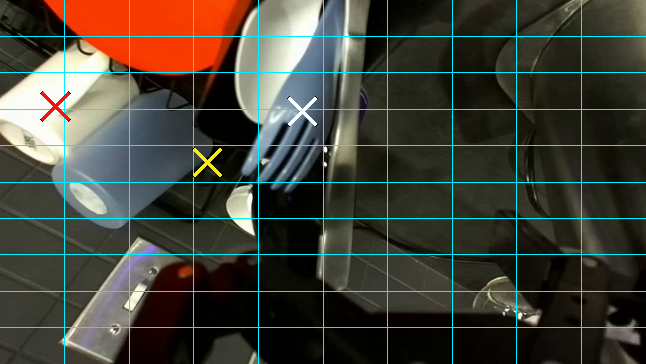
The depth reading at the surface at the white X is 5.7 inches.
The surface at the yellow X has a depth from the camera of 17.1 inches.
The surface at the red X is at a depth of 12.2 inches.
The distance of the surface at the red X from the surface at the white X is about 10.8 inches.
